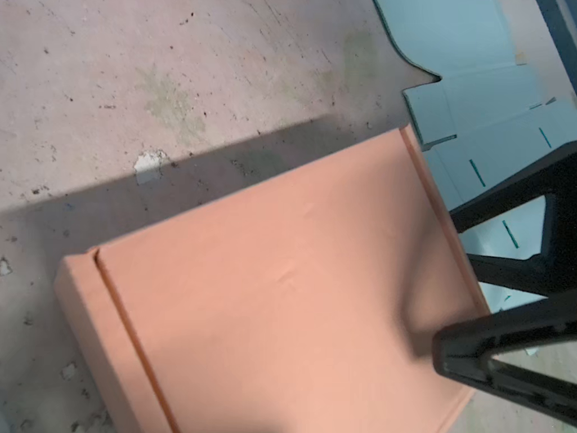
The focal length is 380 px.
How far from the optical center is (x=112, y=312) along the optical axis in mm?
76

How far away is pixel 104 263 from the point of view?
7.9cm

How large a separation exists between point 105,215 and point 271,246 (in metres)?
0.062

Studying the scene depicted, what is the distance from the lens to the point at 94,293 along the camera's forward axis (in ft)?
0.248

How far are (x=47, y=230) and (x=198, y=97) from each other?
0.287ft

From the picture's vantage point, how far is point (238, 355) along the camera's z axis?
0.095 m

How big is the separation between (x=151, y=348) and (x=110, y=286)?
0.016 meters

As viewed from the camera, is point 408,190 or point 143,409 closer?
point 143,409

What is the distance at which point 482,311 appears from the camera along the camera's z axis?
178 mm

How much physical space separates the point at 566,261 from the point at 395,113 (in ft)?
0.416

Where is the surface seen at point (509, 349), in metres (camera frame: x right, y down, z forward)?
(0.070, 0.042, 0.137)

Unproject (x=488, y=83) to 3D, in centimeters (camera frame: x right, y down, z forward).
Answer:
(15.6, -9.8, 36.8)

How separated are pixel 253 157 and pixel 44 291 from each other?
0.106m

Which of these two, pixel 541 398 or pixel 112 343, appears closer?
pixel 112 343

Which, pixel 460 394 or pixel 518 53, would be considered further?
pixel 518 53

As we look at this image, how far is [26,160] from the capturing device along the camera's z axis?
0.377ft

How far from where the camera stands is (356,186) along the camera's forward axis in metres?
0.148

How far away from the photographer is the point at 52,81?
129 millimetres

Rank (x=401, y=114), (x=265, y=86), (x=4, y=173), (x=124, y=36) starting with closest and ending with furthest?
(x=4, y=173) < (x=124, y=36) < (x=265, y=86) < (x=401, y=114)

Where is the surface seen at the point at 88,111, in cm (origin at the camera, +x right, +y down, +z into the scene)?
(-7.6, -3.7, 13.5)

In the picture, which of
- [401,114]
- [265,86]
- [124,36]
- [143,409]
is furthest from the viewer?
[401,114]

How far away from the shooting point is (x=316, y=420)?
0.105 metres

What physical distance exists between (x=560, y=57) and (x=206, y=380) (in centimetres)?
59.0
